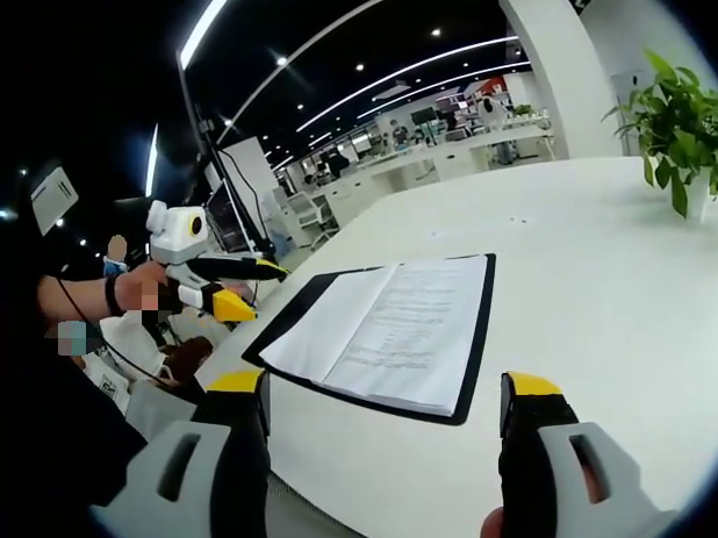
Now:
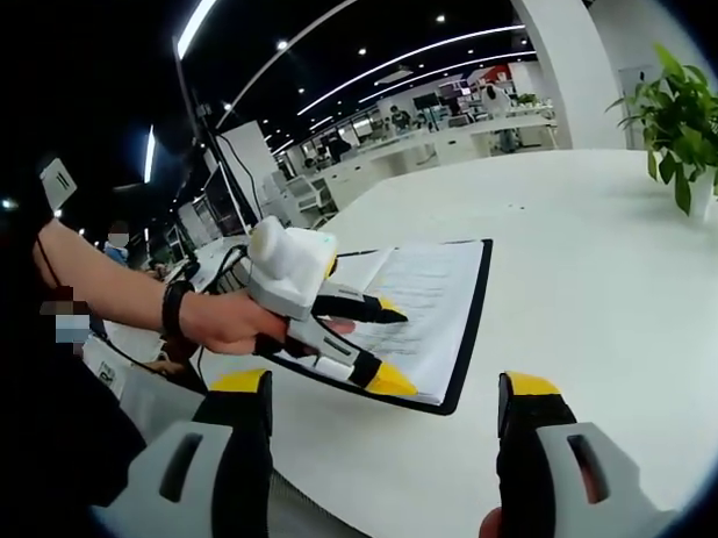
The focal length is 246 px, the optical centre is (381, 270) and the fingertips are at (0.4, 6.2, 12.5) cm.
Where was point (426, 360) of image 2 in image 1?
[436, 373]
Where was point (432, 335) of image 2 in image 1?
[441, 349]
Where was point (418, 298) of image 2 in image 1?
[426, 313]
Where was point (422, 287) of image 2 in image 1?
[428, 302]
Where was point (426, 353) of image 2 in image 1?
[436, 367]
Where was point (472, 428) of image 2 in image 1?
[478, 434]
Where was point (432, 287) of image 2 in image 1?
[439, 302]
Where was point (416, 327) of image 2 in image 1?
[424, 341]
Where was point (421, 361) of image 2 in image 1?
[430, 375]
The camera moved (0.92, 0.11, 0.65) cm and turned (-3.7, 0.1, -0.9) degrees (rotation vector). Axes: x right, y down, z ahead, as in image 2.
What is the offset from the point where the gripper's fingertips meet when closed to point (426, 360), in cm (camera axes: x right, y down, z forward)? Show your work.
Same point in image 1: (436, 373)
Lens distortion: small
With the camera's turn undone = (436, 373) rotated by (3.7, -0.1, 0.9) degrees = (433, 356)
Shift in x = 433 - 426 = 7 px, too small to triangulate
Estimated depth ≈ 25.4 cm
Right of the camera ≈ 5.0 cm
Down from the camera ≈ 9.9 cm
From the fingertips = (right, down, depth) - fingertips = (5.0, 9.9, 25.4) - (0.4, 6.2, 12.5) = (4.6, 3.7, 12.9) cm
Would closing now pinch that exact spot? no
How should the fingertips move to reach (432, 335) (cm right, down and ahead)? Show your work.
Same point in image 1: (441, 349)
Lens distortion: small
With the camera's turn undone = (441, 349) rotated by (3.7, -0.1, 0.9) degrees = (438, 333)
Shift in x = 438 - 432 = 6 px, too small to triangulate
Estimated depth ≈ 28.3 cm
Right of the camera ≈ 6.1 cm
Down from the camera ≈ 7.8 cm
From the fingertips = (right, down, depth) - fingertips = (6.1, 7.8, 28.3) - (0.4, 6.2, 12.5) = (5.7, 1.6, 15.8) cm
Would closing now pinch that exact spot? no
